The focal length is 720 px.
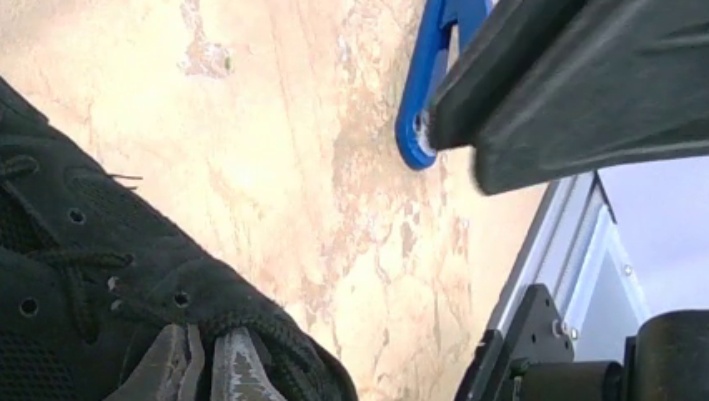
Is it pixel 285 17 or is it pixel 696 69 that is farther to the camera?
pixel 285 17

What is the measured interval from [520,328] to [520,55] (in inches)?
14.94

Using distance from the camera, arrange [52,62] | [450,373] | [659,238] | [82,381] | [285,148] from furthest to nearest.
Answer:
1. [659,238]
2. [450,373]
3. [285,148]
4. [52,62]
5. [82,381]

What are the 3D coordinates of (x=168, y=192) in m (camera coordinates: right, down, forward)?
(-0.075, -0.003, 0.280)

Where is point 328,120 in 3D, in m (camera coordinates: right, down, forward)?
(-0.015, -0.042, 0.381)

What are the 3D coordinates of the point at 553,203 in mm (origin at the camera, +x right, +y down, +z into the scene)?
(158, 3, 610)

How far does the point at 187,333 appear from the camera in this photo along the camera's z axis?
13.0cm

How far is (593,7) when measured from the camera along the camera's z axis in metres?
0.131

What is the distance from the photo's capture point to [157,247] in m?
0.164

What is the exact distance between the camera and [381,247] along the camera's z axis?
1.315 ft

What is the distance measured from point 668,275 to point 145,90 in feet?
1.905

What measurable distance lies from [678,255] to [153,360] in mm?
667

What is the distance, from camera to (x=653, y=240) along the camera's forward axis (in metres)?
0.699

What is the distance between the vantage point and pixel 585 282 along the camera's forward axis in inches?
24.74

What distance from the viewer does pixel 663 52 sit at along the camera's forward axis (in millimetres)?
137

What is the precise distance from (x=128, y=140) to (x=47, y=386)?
148mm

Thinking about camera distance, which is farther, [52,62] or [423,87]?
[423,87]

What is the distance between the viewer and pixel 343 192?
38.0cm

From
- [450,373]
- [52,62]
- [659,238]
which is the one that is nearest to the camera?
[52,62]

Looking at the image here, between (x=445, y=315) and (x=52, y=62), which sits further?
(x=445, y=315)

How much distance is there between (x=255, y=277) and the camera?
312 mm

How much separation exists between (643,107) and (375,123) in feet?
0.914

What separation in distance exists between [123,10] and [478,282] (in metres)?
0.298
